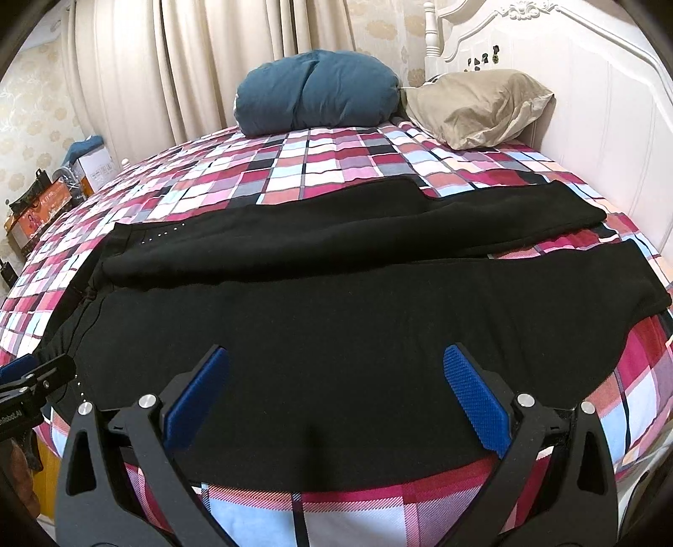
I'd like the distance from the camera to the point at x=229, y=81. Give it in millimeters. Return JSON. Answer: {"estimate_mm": 1141}
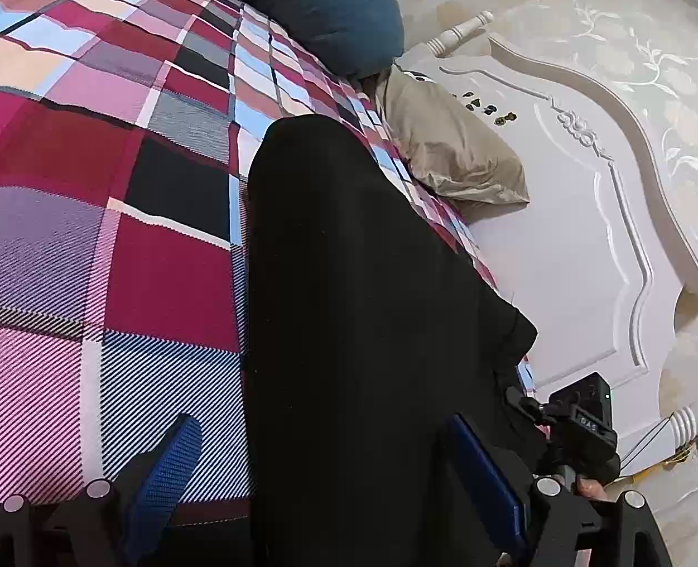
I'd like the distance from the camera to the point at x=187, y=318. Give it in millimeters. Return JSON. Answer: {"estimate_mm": 125}
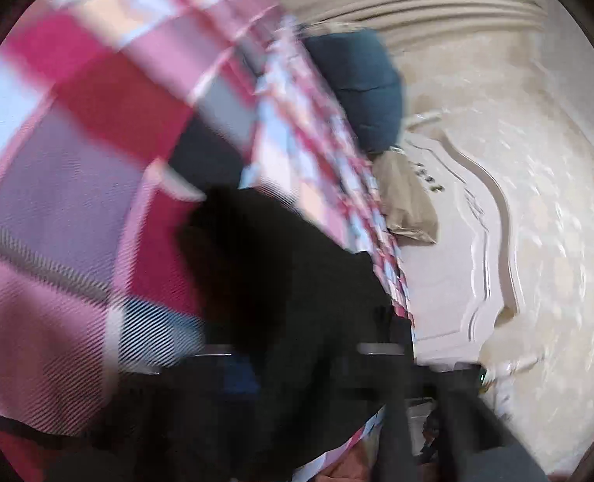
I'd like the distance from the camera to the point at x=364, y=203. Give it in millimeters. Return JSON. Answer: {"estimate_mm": 610}
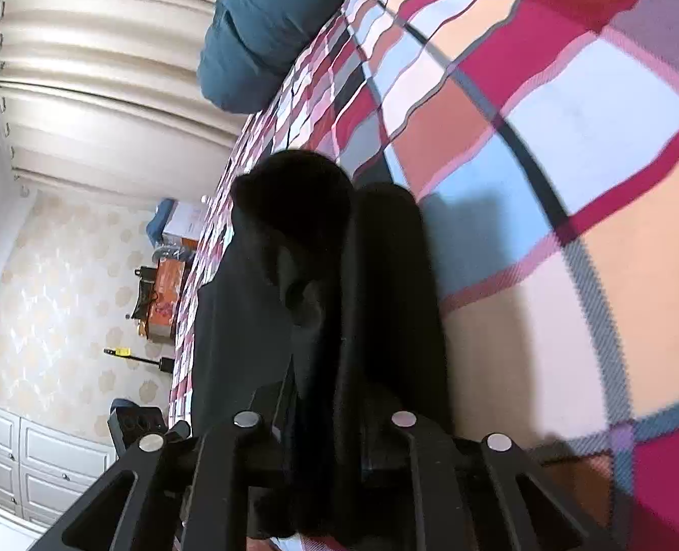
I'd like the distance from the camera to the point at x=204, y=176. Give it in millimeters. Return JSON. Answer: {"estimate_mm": 1822}
